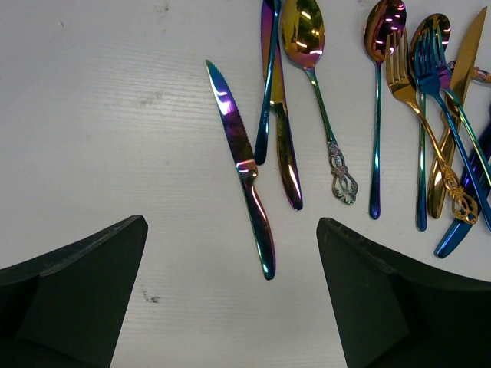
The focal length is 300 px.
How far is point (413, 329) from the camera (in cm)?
6.7
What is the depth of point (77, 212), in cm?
27.5
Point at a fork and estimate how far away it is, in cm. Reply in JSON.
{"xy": [401, 82], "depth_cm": 29.2}
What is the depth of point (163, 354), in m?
0.285
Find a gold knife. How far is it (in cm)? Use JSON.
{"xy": [468, 53], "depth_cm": 29.7}
